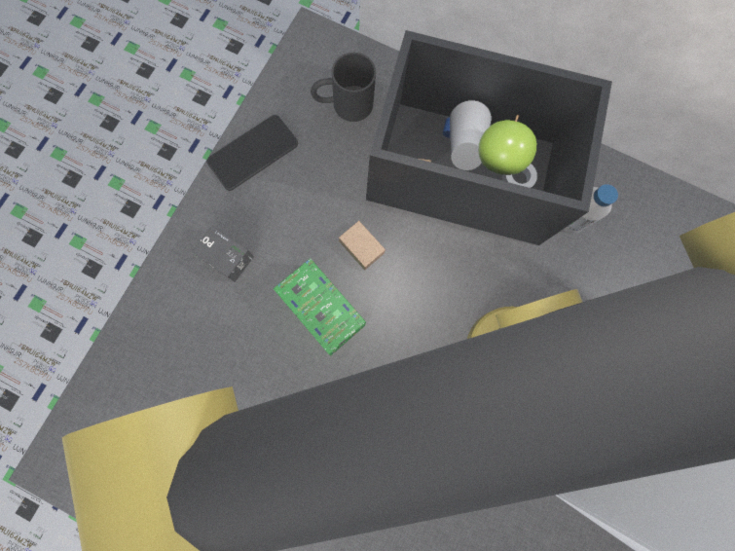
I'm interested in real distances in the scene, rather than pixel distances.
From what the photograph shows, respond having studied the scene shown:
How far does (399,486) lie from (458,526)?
1.895 ft

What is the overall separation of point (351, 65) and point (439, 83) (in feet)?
0.49

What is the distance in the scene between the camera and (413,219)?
2.630ft

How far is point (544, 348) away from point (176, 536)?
21.1cm

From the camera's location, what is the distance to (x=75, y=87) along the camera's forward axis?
1755 millimetres

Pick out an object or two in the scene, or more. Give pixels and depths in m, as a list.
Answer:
- mug (350, 78): 0.821 m
- box (320, 307): 0.701 m
- cup (467, 133): 0.709 m

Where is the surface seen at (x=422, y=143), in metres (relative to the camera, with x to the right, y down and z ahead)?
(0.096, -0.229, 0.827)

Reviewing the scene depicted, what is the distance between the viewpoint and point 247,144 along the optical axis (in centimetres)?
81.0

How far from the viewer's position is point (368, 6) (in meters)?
1.20

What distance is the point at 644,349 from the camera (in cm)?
19.0

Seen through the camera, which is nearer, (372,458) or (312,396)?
(372,458)

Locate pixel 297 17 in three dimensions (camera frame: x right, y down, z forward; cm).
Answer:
(-13.0, -47.6, 87.2)

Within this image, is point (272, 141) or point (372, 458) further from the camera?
point (272, 141)

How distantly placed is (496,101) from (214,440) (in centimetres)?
68.9

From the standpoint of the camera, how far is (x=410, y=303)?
2.536 feet

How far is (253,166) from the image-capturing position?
802mm

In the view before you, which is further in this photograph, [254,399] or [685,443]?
[254,399]

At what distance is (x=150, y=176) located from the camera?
1695mm
